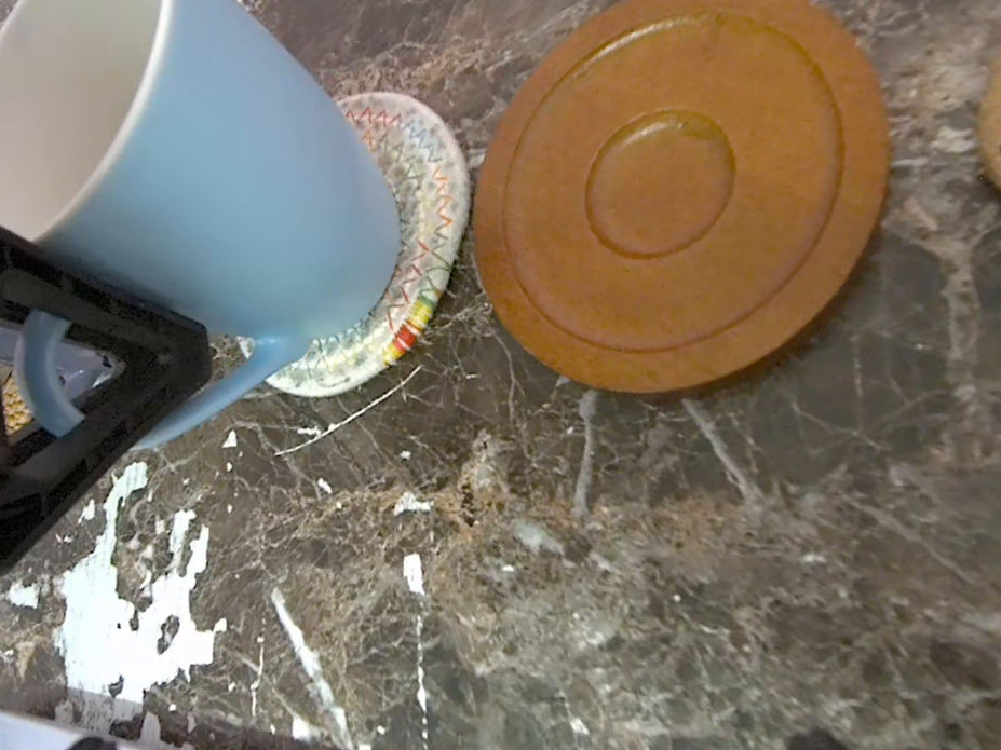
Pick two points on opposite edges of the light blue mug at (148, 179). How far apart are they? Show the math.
Actual span ≈ 7.4 cm
Edge pixels: (53, 253), (299, 65)
Apparent span = sqrt((299 - 53)^2 + (253 - 65)^2) = 310 px
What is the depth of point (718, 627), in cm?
17.4
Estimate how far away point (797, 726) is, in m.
0.161
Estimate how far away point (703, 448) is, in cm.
18.4
